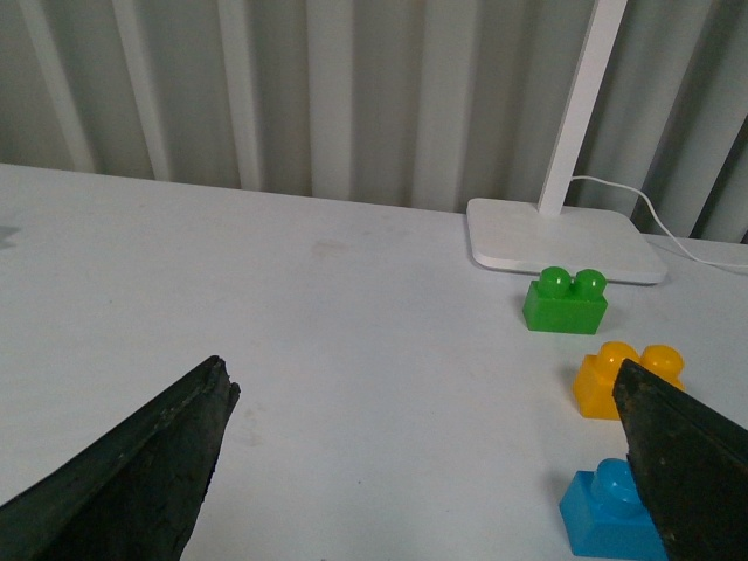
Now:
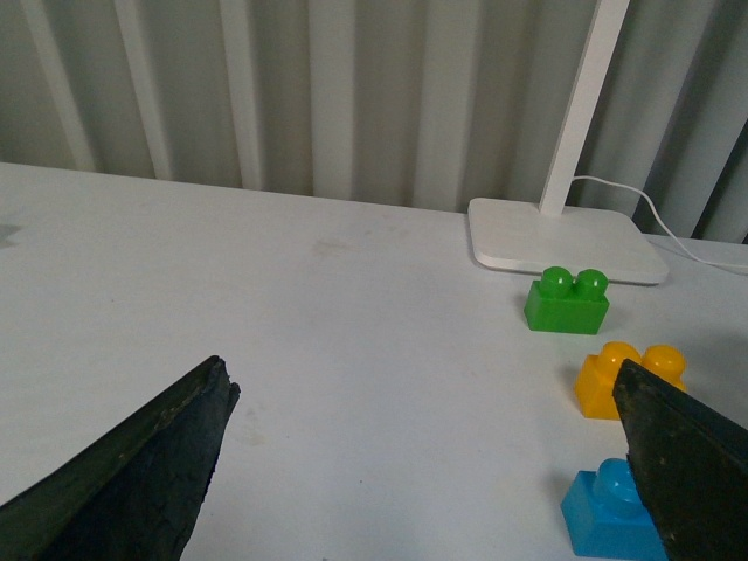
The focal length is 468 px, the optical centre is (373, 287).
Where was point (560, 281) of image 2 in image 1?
[558, 281]
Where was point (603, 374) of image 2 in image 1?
[601, 374]
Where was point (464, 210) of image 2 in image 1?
[463, 211]
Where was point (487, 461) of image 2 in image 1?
[486, 461]
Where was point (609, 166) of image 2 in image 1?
[607, 166]
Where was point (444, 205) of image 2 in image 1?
[443, 205]
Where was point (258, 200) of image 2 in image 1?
[257, 201]
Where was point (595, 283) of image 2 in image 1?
[593, 283]
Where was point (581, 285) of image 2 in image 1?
[579, 285]
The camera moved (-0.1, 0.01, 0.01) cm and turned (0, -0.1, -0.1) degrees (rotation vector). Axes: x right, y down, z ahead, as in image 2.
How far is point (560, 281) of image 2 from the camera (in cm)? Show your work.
Same point in image 1: (558, 281)
Lens distortion: small
Without the rotation = (558, 281) rotated by (0, 0.1, 0.1) degrees = (559, 281)
Parallax in x = 559 − 560 = -1 px, too small to triangulate
Depth by eye ≈ 41.5 cm
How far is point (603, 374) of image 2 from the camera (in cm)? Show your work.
Same point in image 1: (601, 374)
Lens distortion: small
Without the rotation = (601, 374) rotated by (0, 0.1, 0.1) degrees = (602, 374)
Parallax in x = 602 − 603 = -1 px, too small to triangulate
Depth by eye ≈ 33.4 cm
